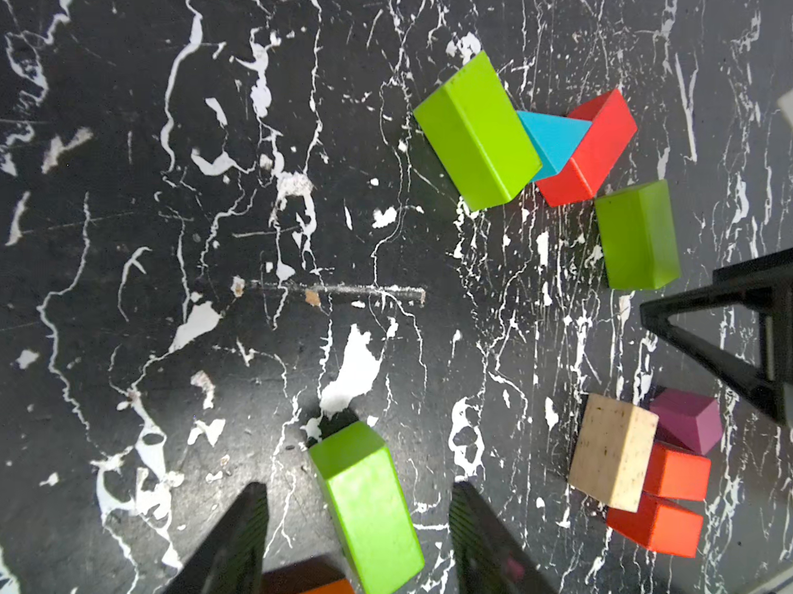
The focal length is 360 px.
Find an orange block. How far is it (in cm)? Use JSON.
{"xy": [664, 527], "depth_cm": 23.1}
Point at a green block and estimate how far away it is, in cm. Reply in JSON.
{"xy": [469, 122], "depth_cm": 16.0}
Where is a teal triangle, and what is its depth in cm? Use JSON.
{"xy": [554, 133], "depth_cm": 18.1}
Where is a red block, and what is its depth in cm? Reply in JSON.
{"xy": [565, 189], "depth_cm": 20.3}
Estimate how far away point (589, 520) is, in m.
0.247
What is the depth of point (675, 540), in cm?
23.7
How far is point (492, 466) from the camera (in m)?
0.210
